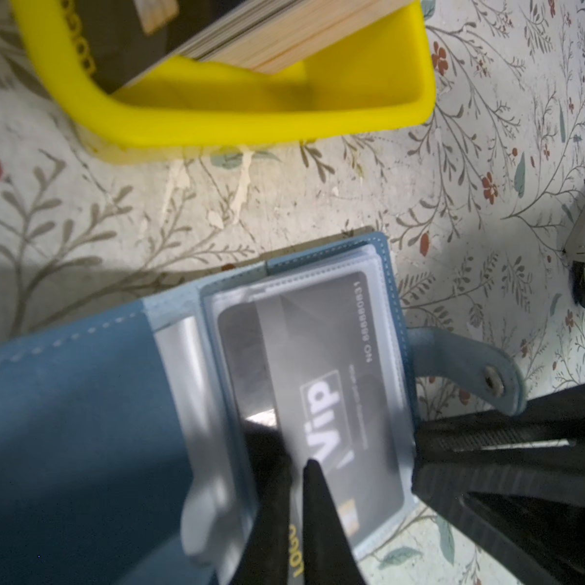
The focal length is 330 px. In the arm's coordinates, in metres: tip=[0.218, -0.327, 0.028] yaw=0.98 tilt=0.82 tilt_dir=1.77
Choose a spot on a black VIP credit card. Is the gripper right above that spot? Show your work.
Black VIP credit card: at (299, 338)
Going straight down, the gripper lands at: (293, 478)
Gap right in the image: about -0.001 m
Gap up in the image: about 0.037 m
Image right, in the arm's axes = (cos(yaw), sin(yaw)) = (cos(0.98), sin(0.98)) = (0.557, 0.830)
Image up, in the arm's axes = (-sin(yaw), cos(yaw)) = (-0.830, 0.557)
Move = gap right * image right + gap up * image up = -0.001 * (0.557, 0.830) + 0.037 * (-0.830, 0.557) = (-0.031, 0.020) m
New position = tip + move = (0.218, -0.327) + (-0.031, 0.020) = (0.187, -0.307) m
Length of the move = sqrt((-0.031)^2 + 0.020^2) = 0.037 m
Lined up (within 0.02 m)? 0.037 >= 0.02, so no
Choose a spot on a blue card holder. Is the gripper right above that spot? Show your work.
Blue card holder: at (9, 468)
Going straight down, the gripper lands at: (293, 478)
Gap right in the image: about -0.064 m
Gap up in the image: about 0.016 m
Image right, in the arm's axes = (cos(yaw), sin(yaw)) = (cos(0.98), sin(0.98)) = (0.557, 0.830)
Image up, in the arm's axes = (-sin(yaw), cos(yaw)) = (-0.830, 0.557)
Move = gap right * image right + gap up * image up = -0.064 * (0.557, 0.830) + 0.016 * (-0.830, 0.557) = (-0.049, -0.044) m
New position = tip + move = (0.218, -0.327) + (-0.049, -0.044) = (0.169, -0.371) m
Length of the move = sqrt((-0.049)^2 + (-0.044)^2) = 0.066 m
Lined up (within 0.02 m)? 0.066 >= 0.02, so no
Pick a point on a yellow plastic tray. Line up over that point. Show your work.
Yellow plastic tray: at (364, 86)
Going straight down, the gripper lands at: (293, 478)
Gap right in the image: about 0.017 m
Gap up in the image: about 0.110 m
Image right, in the arm's axes = (cos(yaw), sin(yaw)) = (cos(0.98), sin(0.98)) = (0.557, 0.830)
Image up, in the arm's axes = (-sin(yaw), cos(yaw)) = (-0.830, 0.557)
Move = gap right * image right + gap up * image up = 0.017 * (0.557, 0.830) + 0.110 * (-0.830, 0.557) = (-0.082, 0.075) m
New position = tip + move = (0.218, -0.327) + (-0.082, 0.075) = (0.136, -0.252) m
Length of the move = sqrt((-0.082)^2 + 0.075^2) = 0.111 m
Lined up before moving (within 0.02 m)? 0.111 >= 0.02, so no
